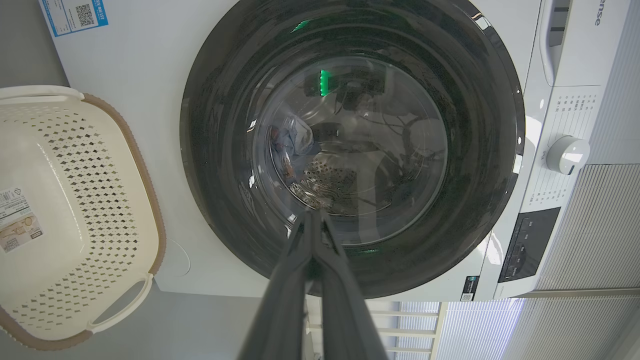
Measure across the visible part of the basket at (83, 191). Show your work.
Actual size ≈ 29.6 cm
Edge pixels: (83, 94), (83, 341)
Size in the image = 341 − 94 = 247 px
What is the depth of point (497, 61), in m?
0.254
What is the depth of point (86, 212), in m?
0.384
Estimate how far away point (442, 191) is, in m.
0.343
